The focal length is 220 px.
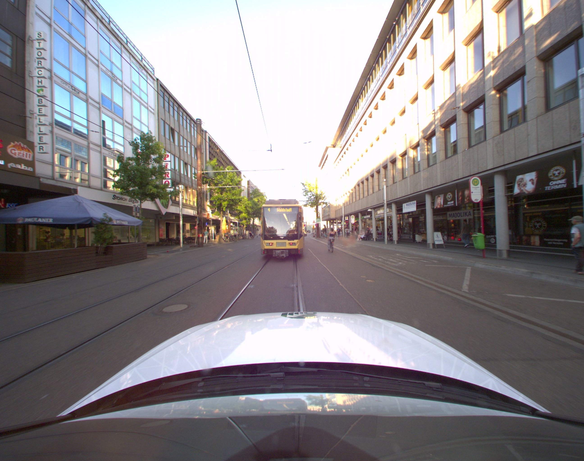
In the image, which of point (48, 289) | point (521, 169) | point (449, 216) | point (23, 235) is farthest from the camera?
point (449, 216)

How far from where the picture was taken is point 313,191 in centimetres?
4246

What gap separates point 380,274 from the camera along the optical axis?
7.70m

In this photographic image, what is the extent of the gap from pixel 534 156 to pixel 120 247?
18.1m

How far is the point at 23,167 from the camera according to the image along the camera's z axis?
9222 mm

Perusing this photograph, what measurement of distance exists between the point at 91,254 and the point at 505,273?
15.8m

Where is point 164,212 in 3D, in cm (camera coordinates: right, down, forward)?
(-1136, -139, 1883)

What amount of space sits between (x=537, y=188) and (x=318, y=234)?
37.9 meters

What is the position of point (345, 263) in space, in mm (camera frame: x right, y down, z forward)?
(2308, 1588, 10129)

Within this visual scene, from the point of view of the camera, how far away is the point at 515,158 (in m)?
8.75

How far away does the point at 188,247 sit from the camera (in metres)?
20.9

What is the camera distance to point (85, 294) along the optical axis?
5776 mm

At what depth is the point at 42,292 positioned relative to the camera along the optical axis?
19.4 ft

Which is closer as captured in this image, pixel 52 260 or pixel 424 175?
pixel 52 260

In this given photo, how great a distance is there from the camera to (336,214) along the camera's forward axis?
44.5 metres

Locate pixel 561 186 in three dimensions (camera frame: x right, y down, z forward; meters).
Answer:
(9.22, -1.47, 7.58)

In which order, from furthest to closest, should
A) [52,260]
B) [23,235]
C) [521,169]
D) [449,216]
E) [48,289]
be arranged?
[449,216] > [23,235] > [521,169] > [52,260] > [48,289]

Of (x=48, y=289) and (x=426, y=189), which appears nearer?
(x=48, y=289)

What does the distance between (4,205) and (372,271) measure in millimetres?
17186

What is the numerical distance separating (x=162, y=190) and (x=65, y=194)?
5311mm

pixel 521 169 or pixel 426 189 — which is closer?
pixel 521 169

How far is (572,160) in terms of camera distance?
286 inches

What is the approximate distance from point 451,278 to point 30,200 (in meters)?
19.8
